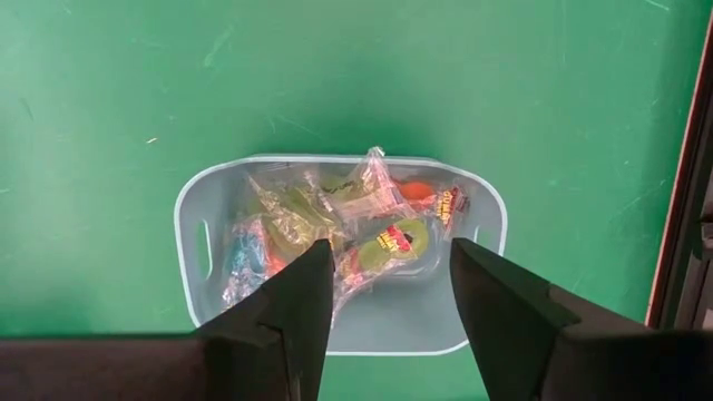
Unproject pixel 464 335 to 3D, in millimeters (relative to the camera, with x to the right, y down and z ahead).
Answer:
(58, 72, 193)

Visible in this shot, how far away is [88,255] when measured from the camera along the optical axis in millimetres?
239

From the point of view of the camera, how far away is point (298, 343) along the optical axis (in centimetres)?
6.5

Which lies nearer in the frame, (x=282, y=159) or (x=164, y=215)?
(x=282, y=159)

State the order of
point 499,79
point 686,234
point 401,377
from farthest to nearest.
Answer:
point 401,377, point 686,234, point 499,79

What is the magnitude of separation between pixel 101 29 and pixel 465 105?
0.666ft

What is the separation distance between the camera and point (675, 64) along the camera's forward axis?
20.2 centimetres

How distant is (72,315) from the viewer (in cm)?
25.5

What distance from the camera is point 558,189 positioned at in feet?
0.743

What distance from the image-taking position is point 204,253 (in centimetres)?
20.2

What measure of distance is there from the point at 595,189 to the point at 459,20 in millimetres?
136

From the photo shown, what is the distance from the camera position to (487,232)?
7.25 inches

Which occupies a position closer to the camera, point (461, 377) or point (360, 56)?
point (360, 56)

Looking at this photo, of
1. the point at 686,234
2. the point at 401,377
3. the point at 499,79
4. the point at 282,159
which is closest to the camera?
the point at 282,159

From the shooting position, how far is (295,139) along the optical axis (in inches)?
8.42

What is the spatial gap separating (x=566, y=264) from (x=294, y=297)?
0.237 meters

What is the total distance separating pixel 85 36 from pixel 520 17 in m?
0.235

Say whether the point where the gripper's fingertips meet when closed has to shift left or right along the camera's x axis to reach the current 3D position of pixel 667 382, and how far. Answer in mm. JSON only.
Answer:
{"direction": "right", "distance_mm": 24}

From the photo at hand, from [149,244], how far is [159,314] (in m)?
0.056

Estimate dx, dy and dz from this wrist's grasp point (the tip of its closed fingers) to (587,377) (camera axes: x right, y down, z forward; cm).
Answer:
(2.3, 0.7, -5.7)

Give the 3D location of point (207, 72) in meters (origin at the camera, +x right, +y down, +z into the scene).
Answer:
(-0.082, -0.071, 0.200)

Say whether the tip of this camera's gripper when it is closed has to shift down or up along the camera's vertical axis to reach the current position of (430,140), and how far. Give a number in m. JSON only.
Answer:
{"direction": "up", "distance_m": 0.054}

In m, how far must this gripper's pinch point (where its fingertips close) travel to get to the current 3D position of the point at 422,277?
0.135

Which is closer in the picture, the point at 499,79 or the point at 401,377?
the point at 499,79

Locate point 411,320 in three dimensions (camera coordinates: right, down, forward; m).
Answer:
(0.033, 0.070, 0.212)

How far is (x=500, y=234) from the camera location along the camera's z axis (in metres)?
0.170

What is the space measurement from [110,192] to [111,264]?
0.053 metres
